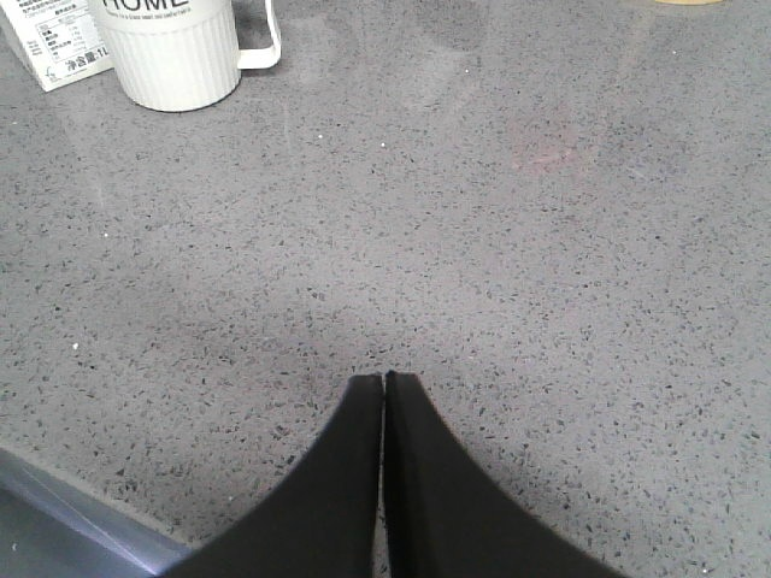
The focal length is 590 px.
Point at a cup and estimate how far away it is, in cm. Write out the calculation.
Pixel: (177, 59)
Edges: (111, 55), (280, 55)
Span in the image = 280 − 111 = 169 px
Physical span ≈ 10.0 cm
Distance from the camera = focal length × physical span / span in the image = 590 × 10.0 / 169 = 34.9 cm
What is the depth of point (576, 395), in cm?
25.8
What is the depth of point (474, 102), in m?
0.39
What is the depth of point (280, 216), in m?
0.32
